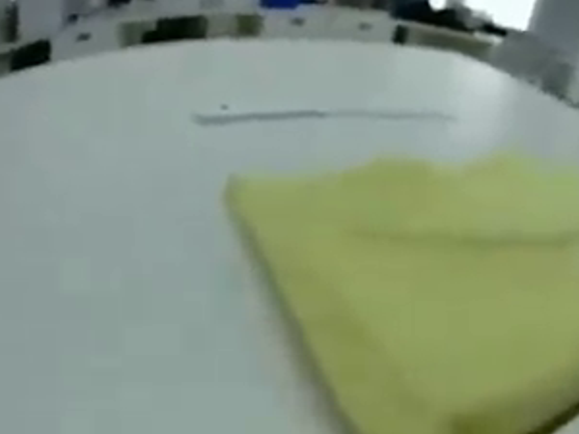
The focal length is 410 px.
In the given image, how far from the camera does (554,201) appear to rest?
0.27 metres

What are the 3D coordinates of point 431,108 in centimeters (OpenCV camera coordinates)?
(16.5, -13.6, 47.0)

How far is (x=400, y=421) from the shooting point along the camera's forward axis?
0.11 m

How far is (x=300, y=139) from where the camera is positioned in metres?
0.35

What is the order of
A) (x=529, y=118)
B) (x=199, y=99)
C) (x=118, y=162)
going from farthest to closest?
(x=529, y=118) > (x=199, y=99) > (x=118, y=162)

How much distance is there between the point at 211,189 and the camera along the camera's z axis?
0.880 feet

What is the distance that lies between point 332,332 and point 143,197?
0.545 ft

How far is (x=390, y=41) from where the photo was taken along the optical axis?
2.32 meters

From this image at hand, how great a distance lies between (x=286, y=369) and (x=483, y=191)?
7.96 inches

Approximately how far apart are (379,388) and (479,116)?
452 mm

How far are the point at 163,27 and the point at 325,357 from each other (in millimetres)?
4647

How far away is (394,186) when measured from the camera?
0.879 ft

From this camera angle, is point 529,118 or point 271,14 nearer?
point 529,118

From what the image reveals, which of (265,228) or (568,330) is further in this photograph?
(265,228)

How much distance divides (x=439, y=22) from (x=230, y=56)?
2.25 metres

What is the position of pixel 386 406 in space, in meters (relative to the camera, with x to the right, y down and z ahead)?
(0.029, 0.060, 0.118)

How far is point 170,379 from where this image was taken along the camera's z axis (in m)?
0.14

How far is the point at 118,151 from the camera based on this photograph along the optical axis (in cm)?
32.7

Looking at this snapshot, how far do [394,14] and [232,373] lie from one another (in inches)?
110.85

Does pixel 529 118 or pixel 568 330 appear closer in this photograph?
pixel 568 330

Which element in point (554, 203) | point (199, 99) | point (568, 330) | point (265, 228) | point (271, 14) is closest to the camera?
point (568, 330)

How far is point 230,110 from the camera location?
408 mm

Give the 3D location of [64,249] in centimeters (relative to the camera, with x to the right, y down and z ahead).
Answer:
(-13.2, 1.2, 21.2)
